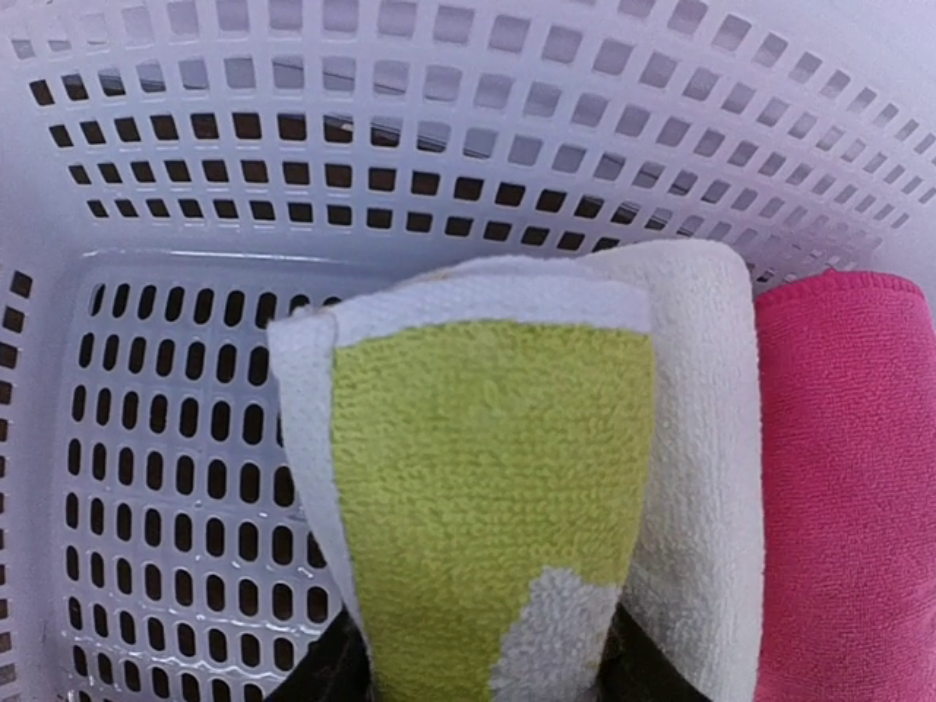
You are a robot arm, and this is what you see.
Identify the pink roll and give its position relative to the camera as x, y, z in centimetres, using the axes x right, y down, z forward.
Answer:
(9.1, -0.3, 9.9)
